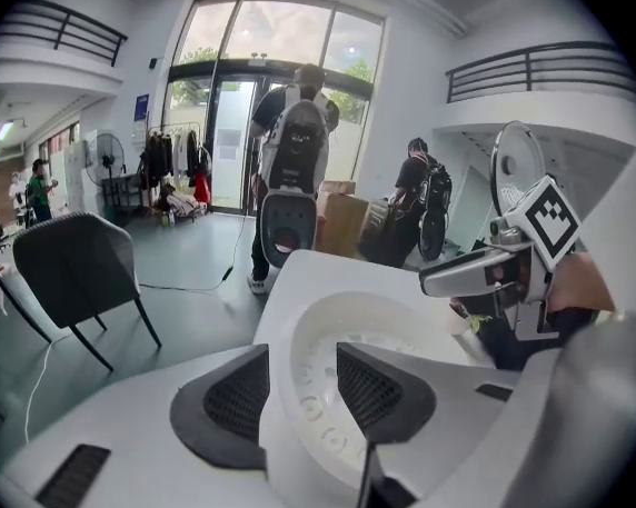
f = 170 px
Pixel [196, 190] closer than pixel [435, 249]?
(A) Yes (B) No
(B)
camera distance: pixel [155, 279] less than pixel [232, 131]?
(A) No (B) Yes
(B)
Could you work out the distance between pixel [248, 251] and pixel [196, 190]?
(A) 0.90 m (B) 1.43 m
(B)
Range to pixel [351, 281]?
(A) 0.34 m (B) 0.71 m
(A)
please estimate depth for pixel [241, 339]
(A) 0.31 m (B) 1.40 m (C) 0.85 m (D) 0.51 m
(C)
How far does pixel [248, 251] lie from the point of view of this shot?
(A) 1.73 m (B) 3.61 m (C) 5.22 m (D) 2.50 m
(A)
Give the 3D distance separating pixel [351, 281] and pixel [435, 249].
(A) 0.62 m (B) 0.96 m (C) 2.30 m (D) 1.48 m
(D)
